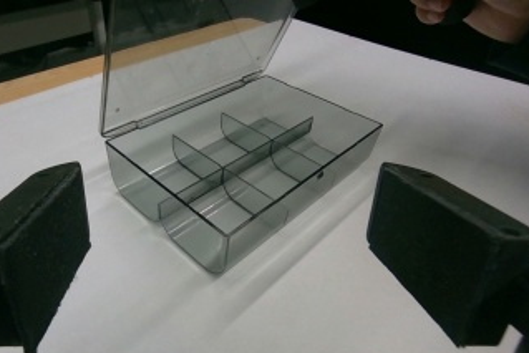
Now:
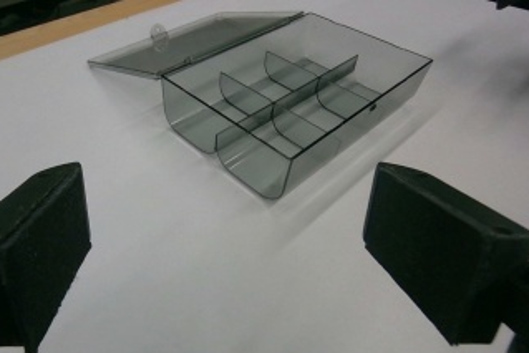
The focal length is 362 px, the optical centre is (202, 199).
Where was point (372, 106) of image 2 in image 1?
[319, 174]
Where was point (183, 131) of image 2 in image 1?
[130, 197]
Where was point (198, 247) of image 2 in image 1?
[131, 330]
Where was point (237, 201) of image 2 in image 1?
[180, 274]
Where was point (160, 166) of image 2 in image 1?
[102, 235]
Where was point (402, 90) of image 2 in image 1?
[353, 154]
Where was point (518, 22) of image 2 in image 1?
[469, 83]
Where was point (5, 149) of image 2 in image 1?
out of view
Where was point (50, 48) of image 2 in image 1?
[9, 107]
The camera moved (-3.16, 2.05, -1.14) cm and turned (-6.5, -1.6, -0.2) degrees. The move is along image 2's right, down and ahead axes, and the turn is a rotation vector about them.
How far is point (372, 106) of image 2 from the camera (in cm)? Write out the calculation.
Same point in image 1: (319, 174)
Lens distortion: small
Without the rotation = (319, 174) rotated by (6.5, 1.6, 0.2) degrees = (332, 132)
Shift in x = 332 - 372 = -40 px
Pixels from centre = 332 - 202 = 130 px
Depth = (focal length * move right - pixels from centre * move ahead) / shift = (362 * (-3.16) - 130 * (-1.14)) / (-40) = (-1143.92 - (-148.2)) / (-40) = -995.72 / (-40) = 24.9 cm
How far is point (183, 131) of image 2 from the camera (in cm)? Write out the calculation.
Same point in image 1: (130, 197)
Lens distortion: small
Without the rotation = (130, 197) rotated by (6.5, 1.6, 0.2) degrees = (140, 156)
Shift in x = 140 - 183 = -43 px
Pixels from centre = 140 - 202 = -62 px
Depth = (focal length * move right - pixels from centre * move ahead) / shift = (362 * (-3.16) - (-62) * (-1.14)) / (-43) = (-1143.92 - 70.68) / (-43) = -1214.6 / (-43) = 28.2 cm
